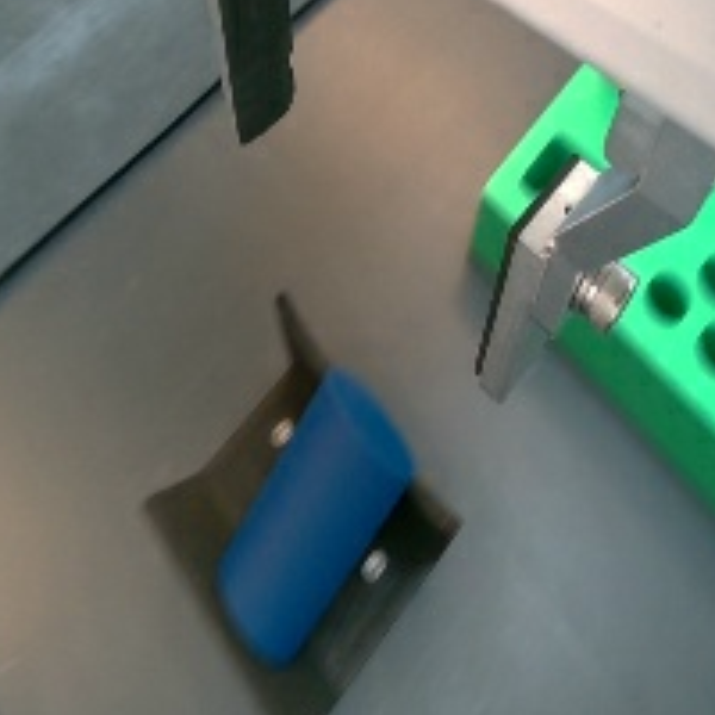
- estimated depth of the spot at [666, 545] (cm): 31
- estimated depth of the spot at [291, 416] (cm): 33
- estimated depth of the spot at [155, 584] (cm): 31
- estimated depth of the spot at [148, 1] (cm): 37
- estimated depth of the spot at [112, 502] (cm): 32
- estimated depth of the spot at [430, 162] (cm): 39
